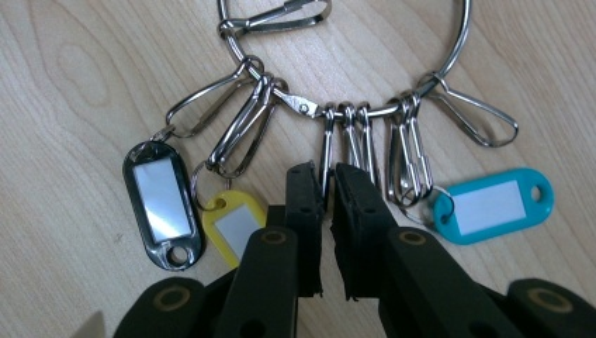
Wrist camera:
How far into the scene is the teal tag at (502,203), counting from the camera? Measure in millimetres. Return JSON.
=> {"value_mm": 111}
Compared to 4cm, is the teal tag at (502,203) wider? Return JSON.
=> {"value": false}
